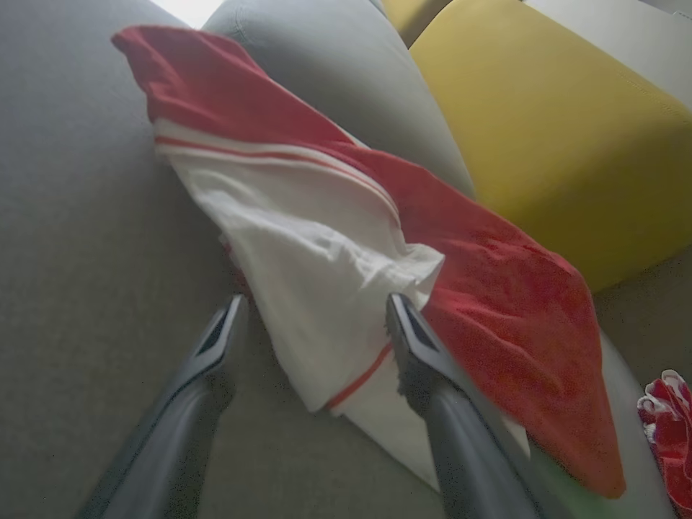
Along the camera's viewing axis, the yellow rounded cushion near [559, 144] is 69.0 centimeters out.
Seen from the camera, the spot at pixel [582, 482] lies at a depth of 24.3 centimeters.
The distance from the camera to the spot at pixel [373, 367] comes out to 16.2 centimeters.
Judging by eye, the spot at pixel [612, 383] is 43.9 centimeters from the camera.
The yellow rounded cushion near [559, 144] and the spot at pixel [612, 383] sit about 44.8 centimeters from each other.
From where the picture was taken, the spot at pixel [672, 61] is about 91.3 centimeters away.
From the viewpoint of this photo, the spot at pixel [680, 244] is 69.6 centimeters away.
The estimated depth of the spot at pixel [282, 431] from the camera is 13.4 centimeters.
